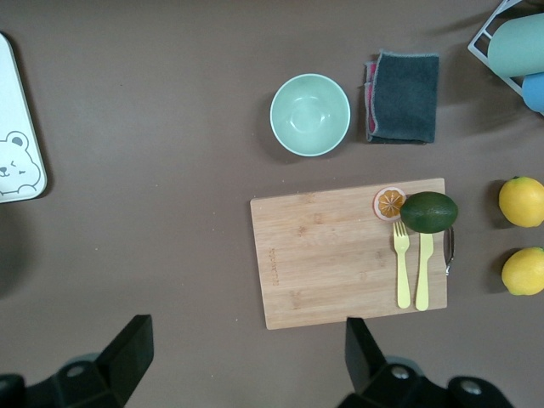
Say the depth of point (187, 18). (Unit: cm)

around 51.2 cm

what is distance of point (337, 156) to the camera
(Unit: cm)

around 55.2 cm

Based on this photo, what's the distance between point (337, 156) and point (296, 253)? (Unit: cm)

around 17.8 cm

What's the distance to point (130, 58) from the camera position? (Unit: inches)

around 20.5 in

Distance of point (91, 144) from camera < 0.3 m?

no

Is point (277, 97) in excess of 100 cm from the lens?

no

